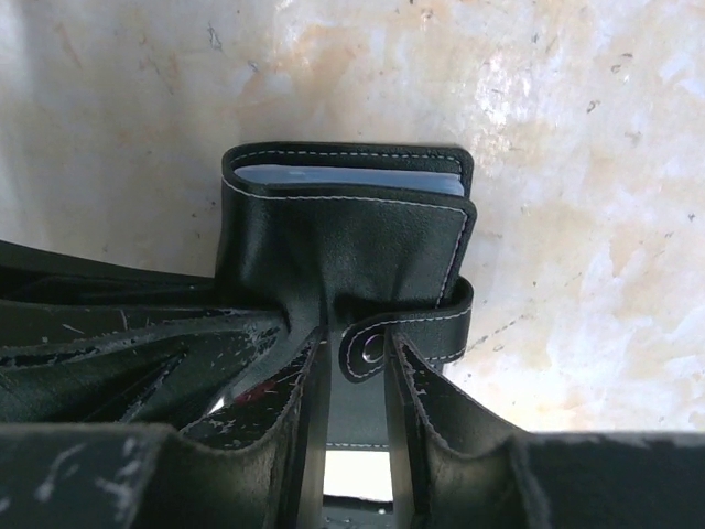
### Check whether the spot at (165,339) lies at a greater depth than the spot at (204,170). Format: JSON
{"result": false}

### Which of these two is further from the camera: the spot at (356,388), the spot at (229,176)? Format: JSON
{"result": "spot at (356,388)"}

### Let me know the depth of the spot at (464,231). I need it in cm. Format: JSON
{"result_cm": 13.3}

